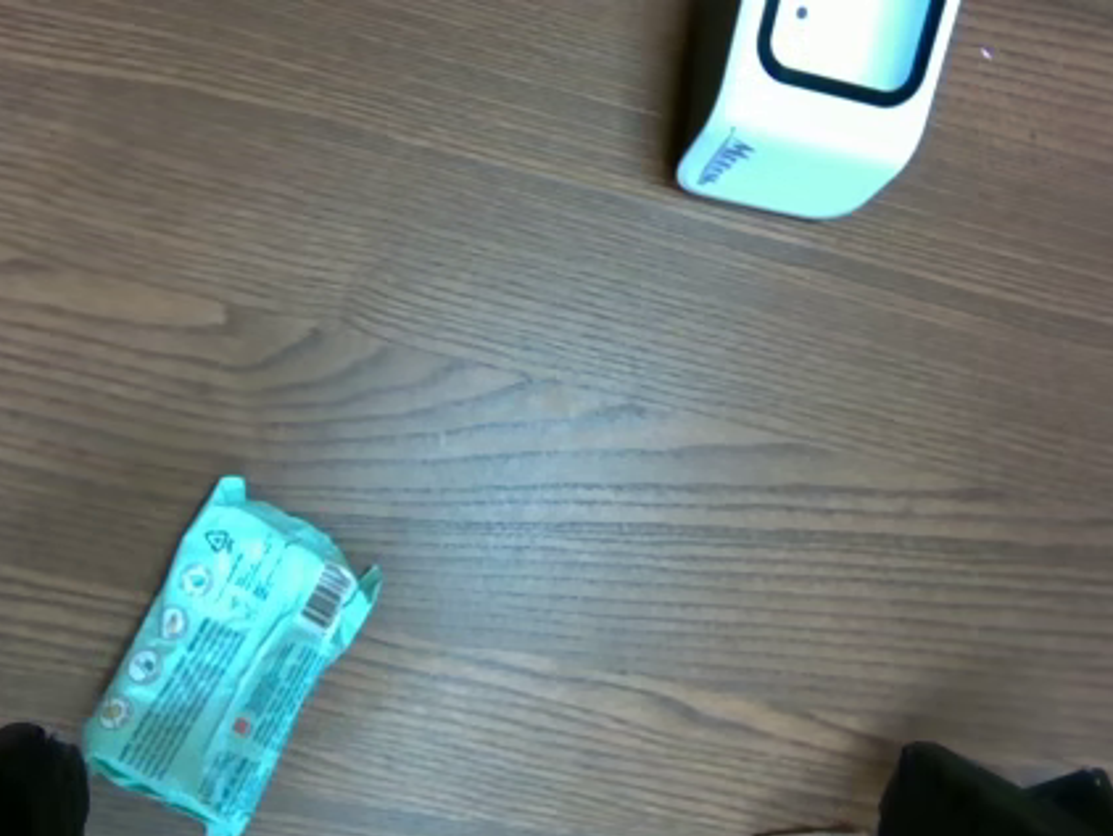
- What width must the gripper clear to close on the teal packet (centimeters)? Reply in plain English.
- The breadth of the teal packet is about 6.8 cm.
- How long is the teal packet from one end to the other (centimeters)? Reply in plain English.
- The longest visible dimension of the teal packet is 11.6 cm.
